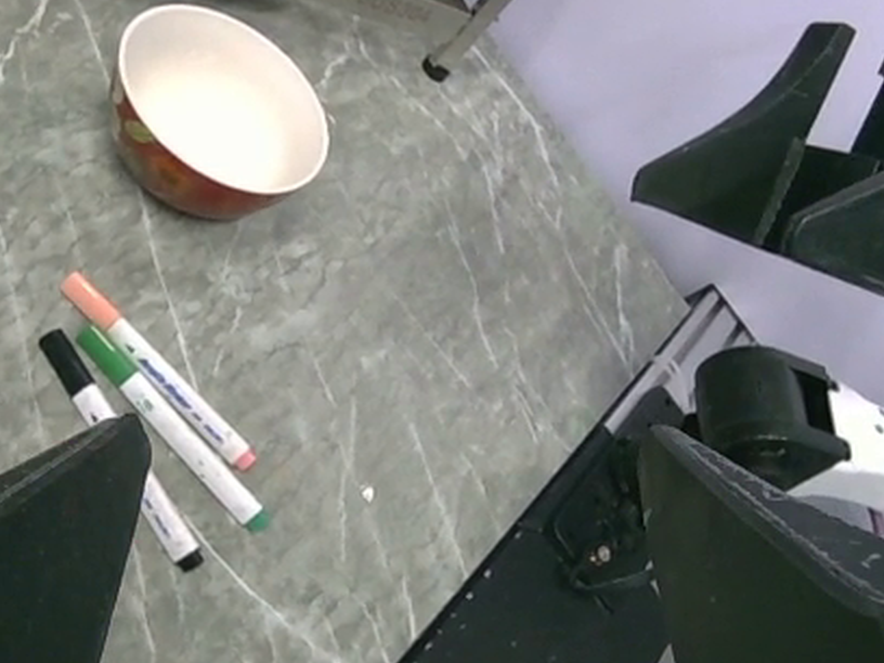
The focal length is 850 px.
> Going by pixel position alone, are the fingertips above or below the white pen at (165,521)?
Above.
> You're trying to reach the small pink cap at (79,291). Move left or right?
Left.
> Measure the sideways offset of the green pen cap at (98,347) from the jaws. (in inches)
5.8 in left.
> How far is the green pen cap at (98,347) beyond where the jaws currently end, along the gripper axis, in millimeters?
Roughly 161 mm.
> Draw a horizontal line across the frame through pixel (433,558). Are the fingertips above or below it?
Above.
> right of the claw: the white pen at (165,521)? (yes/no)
No.
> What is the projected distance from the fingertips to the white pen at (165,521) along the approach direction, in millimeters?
Roughly 92 mm.
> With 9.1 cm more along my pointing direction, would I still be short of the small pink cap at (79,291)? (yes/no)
Yes.
